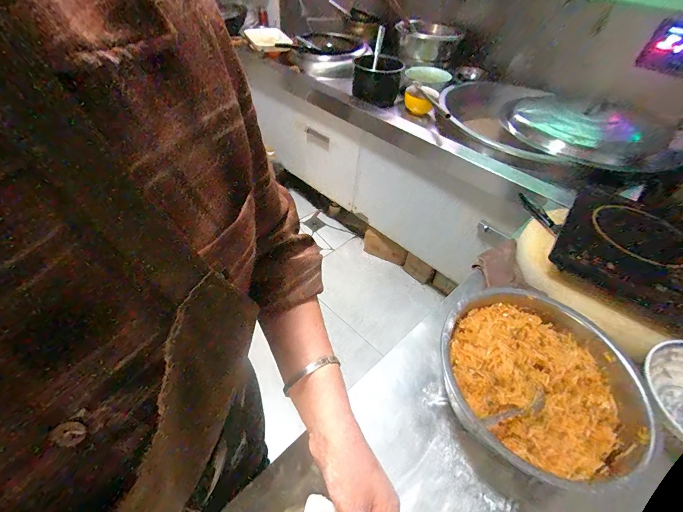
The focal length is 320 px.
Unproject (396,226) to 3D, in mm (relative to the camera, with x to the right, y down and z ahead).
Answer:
(288, -154, 1652)

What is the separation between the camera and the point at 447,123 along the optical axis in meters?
1.363

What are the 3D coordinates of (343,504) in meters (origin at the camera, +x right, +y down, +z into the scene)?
(0.002, 0.195, 0.248)

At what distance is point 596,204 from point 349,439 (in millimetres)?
870

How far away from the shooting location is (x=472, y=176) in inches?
46.30

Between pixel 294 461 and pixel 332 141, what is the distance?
1472mm

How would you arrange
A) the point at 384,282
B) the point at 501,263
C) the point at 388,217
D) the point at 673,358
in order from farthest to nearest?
1. the point at 384,282
2. the point at 388,217
3. the point at 501,263
4. the point at 673,358

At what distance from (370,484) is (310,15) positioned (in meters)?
2.684

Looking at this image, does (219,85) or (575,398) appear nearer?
(219,85)

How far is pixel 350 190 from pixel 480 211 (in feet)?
2.374

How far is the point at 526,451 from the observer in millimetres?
429

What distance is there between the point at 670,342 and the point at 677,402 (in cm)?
10.1

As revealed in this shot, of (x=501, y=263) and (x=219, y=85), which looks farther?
(x=501, y=263)

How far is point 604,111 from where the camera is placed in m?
1.268

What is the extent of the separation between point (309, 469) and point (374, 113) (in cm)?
129.7

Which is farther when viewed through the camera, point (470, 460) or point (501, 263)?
point (501, 263)

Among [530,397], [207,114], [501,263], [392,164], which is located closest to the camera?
[207,114]

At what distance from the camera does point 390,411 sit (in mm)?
494

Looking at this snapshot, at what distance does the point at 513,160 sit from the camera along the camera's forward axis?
1226 millimetres

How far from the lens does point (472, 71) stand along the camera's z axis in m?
1.744

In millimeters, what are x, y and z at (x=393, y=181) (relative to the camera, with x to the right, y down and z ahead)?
(249, -360, 1517)

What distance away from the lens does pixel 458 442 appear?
0.487 metres

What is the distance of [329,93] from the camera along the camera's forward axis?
1.535 m
